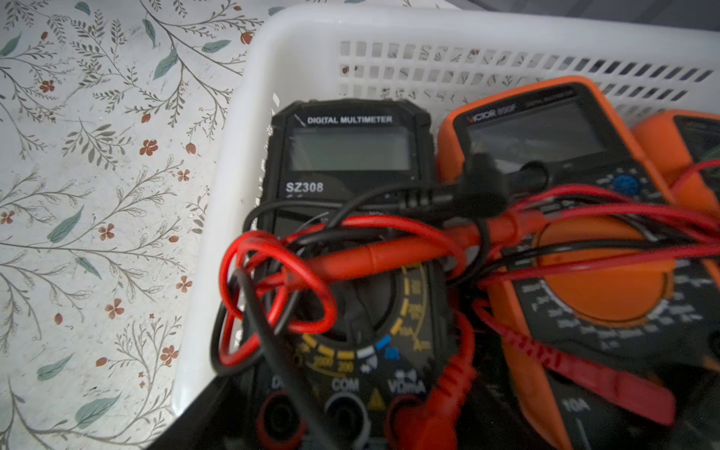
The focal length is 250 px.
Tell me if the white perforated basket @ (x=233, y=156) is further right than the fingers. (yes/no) No.
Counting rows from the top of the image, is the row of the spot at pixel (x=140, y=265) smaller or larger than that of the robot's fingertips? The row number is smaller for the spot at pixel (x=140, y=265).
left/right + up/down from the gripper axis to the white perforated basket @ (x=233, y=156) You'd move 6.2 cm left and 5.7 cm up.
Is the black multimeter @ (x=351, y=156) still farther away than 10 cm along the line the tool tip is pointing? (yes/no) No.
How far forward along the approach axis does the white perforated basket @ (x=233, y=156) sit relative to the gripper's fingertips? 7.0 cm in the pointing direction.
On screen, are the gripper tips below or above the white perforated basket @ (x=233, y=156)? In the photo, the gripper tips are below the white perforated basket @ (x=233, y=156).
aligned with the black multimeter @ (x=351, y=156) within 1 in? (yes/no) No.
